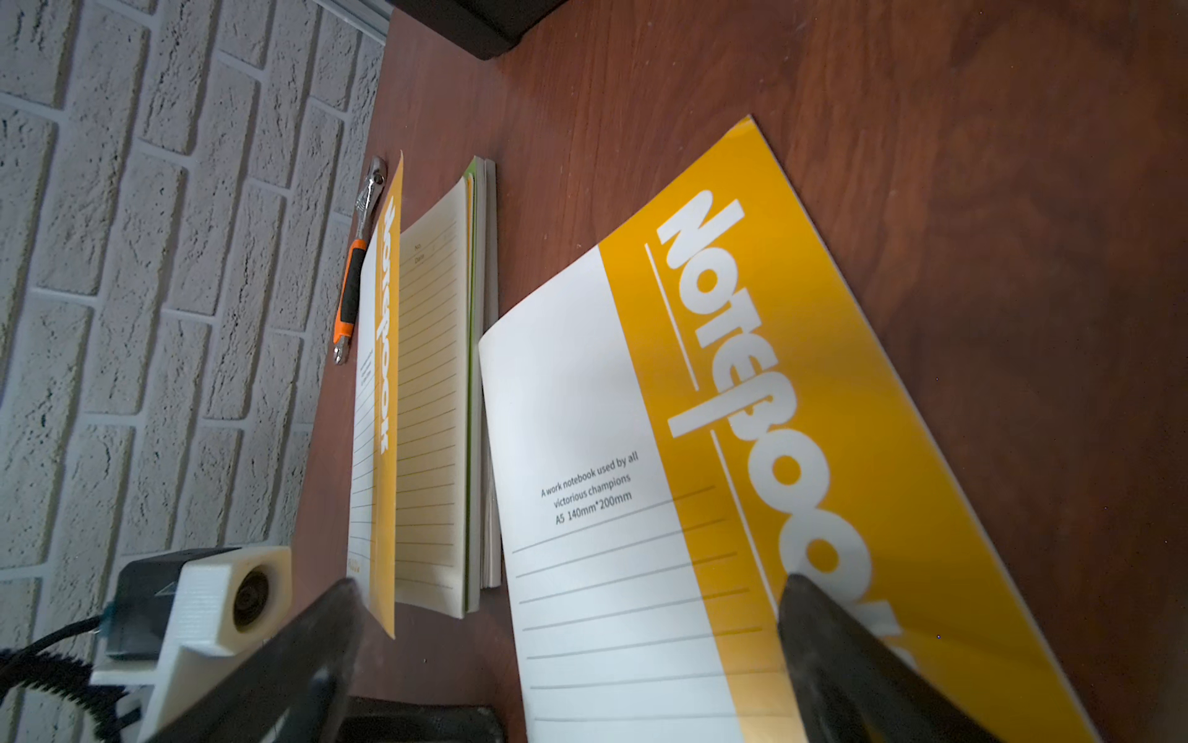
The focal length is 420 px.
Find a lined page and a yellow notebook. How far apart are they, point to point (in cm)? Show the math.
Lined page: pixel (435, 274), depth ≈ 23.2 cm
Yellow notebook: pixel (715, 452), depth ≈ 11.7 cm
Offset across the image ≈ 13.6 cm
Depth offset = 23.2 − 11.7 = 11.5 cm
Total distance = √(offset across the image² + depth offset²) = √(13.6² + 11.5²) = 17.8 cm
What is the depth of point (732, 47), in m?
0.134
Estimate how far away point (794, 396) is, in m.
0.105
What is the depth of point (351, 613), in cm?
9.1
